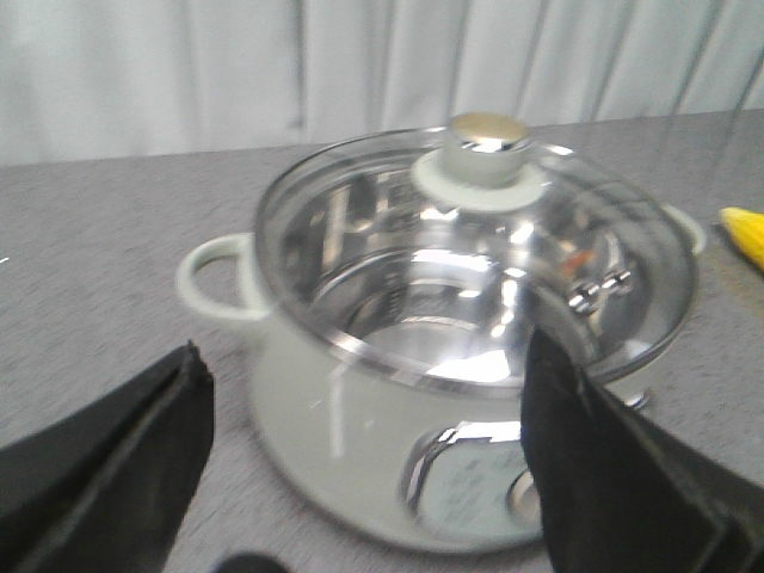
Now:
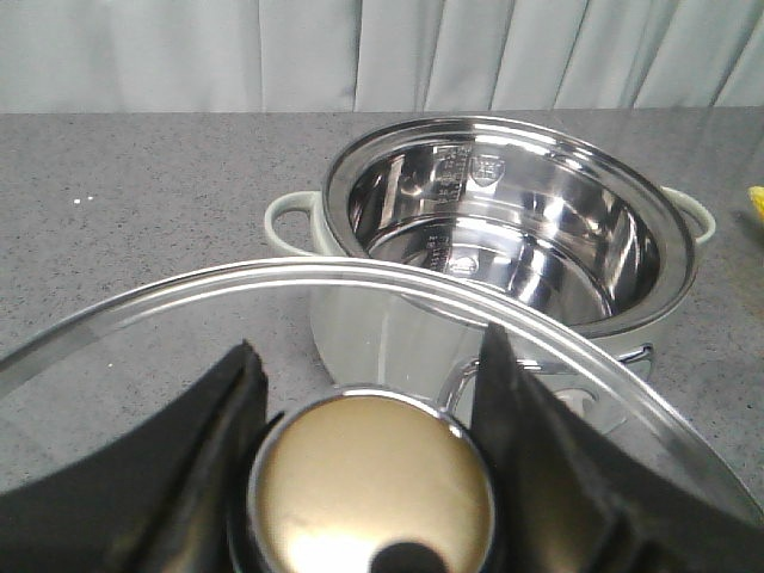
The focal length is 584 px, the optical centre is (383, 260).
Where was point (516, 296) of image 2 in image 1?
[487, 333]
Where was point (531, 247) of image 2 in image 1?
[501, 278]
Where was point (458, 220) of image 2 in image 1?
[417, 253]
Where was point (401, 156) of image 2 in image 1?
[344, 188]
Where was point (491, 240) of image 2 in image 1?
[455, 273]
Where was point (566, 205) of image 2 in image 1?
[536, 229]
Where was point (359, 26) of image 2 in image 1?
[300, 53]
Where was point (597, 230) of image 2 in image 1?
[573, 255]
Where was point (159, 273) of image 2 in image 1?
[73, 345]
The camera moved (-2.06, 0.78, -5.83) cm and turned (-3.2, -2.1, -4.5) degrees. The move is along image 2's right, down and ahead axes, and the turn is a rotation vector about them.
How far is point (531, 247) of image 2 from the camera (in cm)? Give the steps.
In image 1: (501, 278)
Lens distortion: small
Without the rotation = (501, 278) rotated by (3.2, 2.1, 4.5) degrees = (523, 256)
Parallax in y = 256 - 247 = 9 px, too small to triangulate
Depth by eye ≈ 47.6 cm
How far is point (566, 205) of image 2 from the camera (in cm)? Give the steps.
In image 1: (536, 229)
Lens distortion: small
Without the rotation = (536, 229) rotated by (3.2, 2.1, 4.5) degrees = (563, 209)
Parallax in y = 209 - 205 = 4 px, too small to triangulate
Depth by eye ≈ 45.7 cm
